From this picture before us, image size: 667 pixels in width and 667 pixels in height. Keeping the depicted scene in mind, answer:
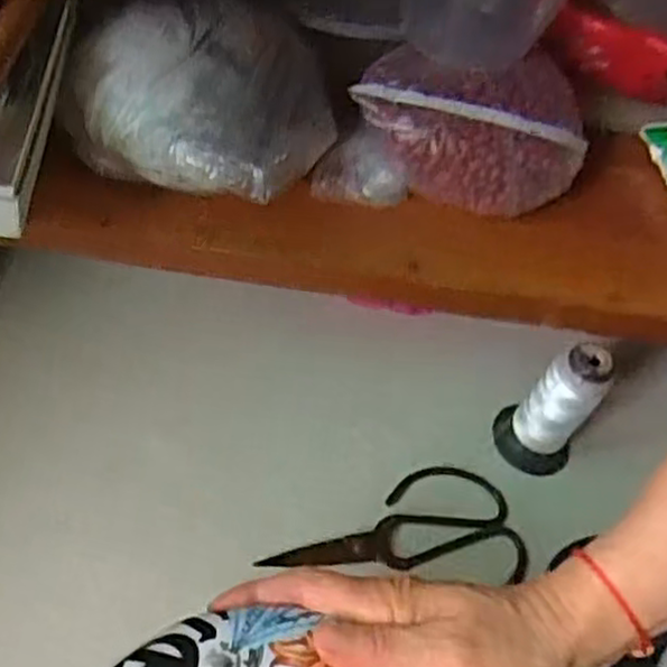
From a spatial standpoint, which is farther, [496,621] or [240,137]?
[240,137]

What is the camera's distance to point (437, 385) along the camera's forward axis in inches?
27.54

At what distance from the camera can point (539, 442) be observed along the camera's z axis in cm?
64.5

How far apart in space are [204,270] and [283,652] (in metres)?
0.266

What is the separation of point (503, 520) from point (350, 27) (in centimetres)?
40.2

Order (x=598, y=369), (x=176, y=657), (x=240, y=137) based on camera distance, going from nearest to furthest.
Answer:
(x=176, y=657)
(x=240, y=137)
(x=598, y=369)

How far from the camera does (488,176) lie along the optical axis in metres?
0.548

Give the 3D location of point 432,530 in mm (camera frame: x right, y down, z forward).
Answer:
(70, 144, 617)

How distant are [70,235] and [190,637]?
29.1 centimetres

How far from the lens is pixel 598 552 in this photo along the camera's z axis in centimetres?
40.7

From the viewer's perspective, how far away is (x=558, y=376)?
579 millimetres

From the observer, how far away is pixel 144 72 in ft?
1.612

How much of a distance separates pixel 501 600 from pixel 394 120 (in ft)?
0.991

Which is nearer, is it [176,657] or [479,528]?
[176,657]

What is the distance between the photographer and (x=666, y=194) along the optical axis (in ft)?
2.153

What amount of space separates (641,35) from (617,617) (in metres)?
0.413

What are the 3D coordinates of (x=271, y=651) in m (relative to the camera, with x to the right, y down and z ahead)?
(-0.031, 0.147, 0.384)

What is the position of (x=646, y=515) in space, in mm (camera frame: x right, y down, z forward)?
(145, 83, 405)

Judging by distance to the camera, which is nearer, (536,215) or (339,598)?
(339,598)

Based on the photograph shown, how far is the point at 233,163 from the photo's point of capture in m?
0.473

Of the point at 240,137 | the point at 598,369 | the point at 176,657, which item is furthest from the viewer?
the point at 598,369

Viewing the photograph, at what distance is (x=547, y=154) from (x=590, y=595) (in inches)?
11.82

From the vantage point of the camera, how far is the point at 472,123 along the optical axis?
1.746ft
